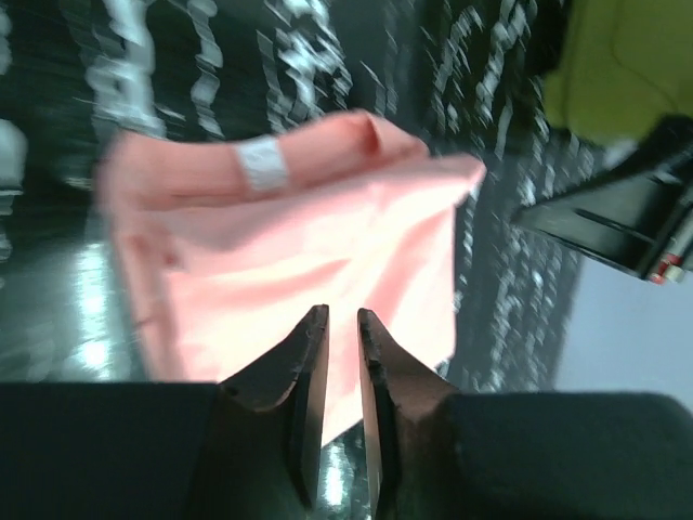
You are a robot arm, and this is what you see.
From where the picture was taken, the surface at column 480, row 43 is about 36.9 centimeters away.
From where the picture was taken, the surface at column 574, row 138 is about 55.6 centimeters away.
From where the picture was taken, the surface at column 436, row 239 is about 31.2 centimeters away.
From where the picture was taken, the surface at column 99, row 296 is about 21.0 centimeters away.
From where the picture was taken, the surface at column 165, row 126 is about 21.1 centimeters away.
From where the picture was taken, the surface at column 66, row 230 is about 19.4 centimeters away.
